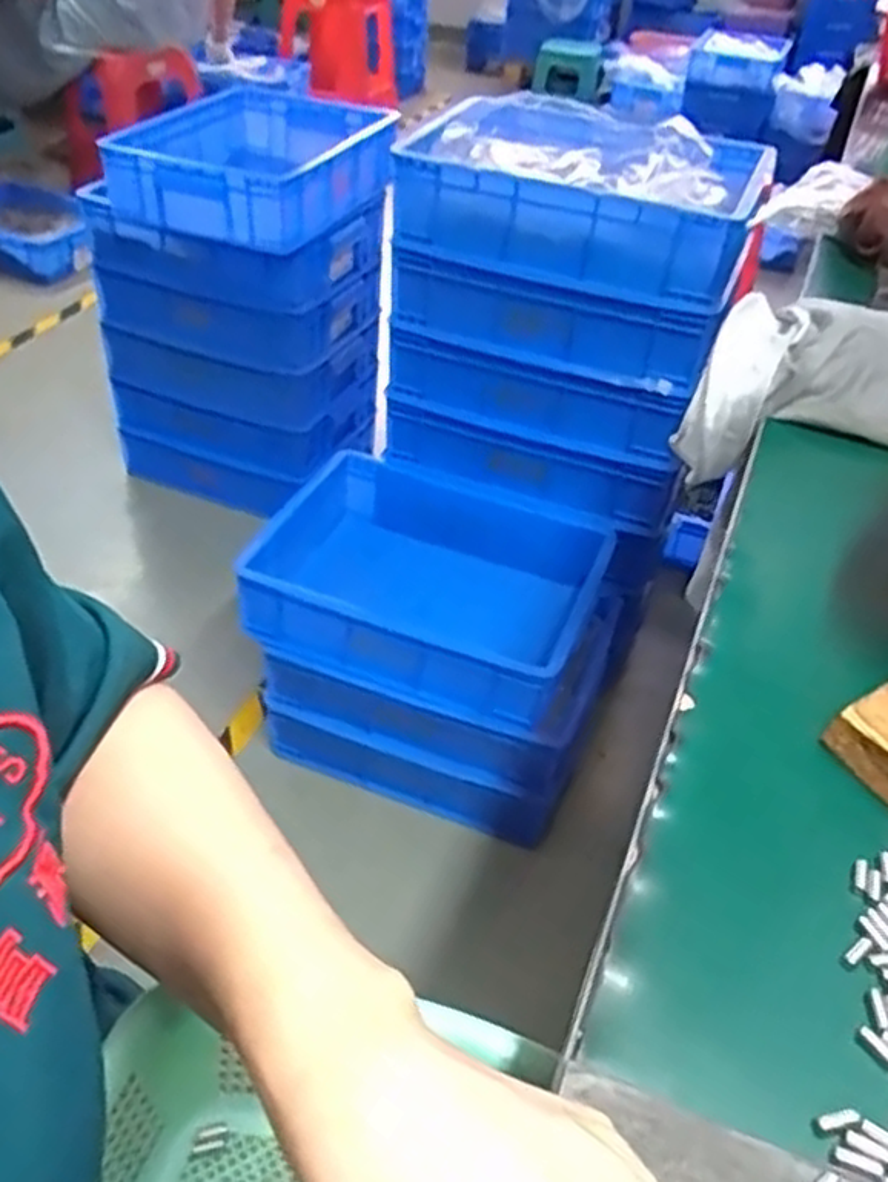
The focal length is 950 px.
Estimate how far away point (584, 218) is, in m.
1.11
